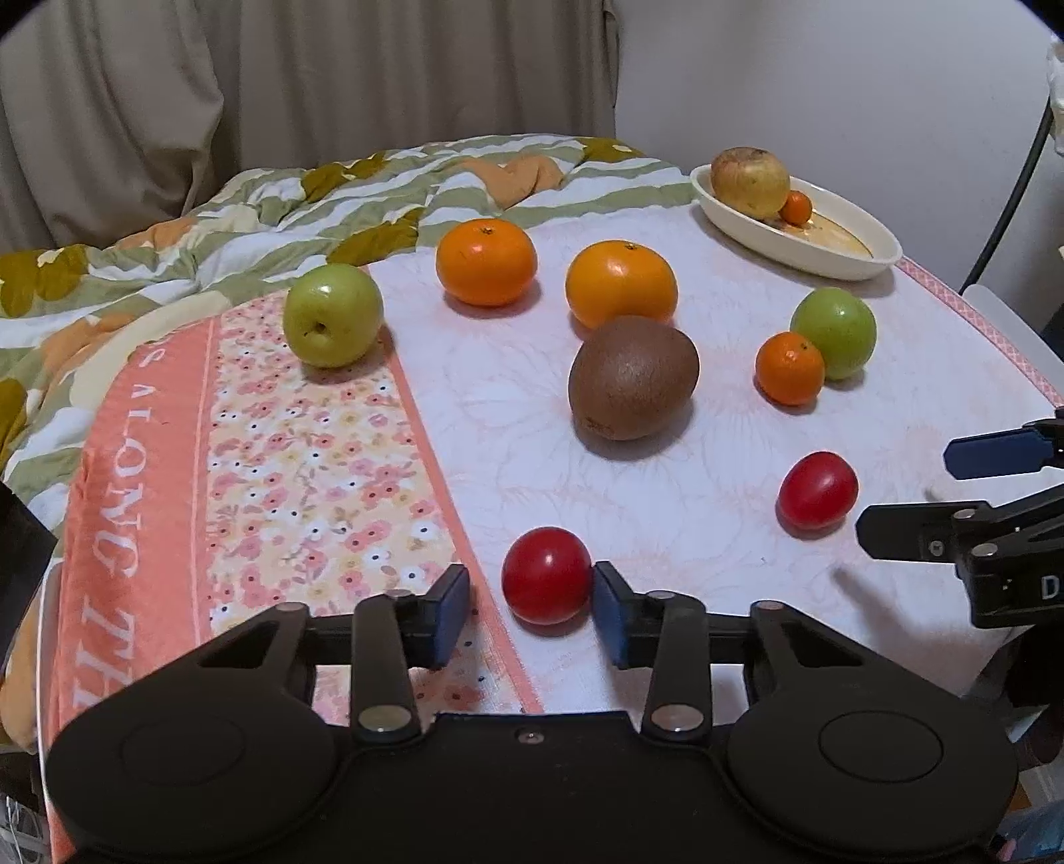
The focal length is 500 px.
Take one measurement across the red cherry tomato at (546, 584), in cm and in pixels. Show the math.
True size ≈ 3.2 cm
Opposite edges: (546, 526), (546, 629)
Size in the image = 629 - 526 = 103 px
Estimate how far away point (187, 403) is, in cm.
23.0
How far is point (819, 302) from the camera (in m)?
0.226
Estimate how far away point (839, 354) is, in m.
0.223
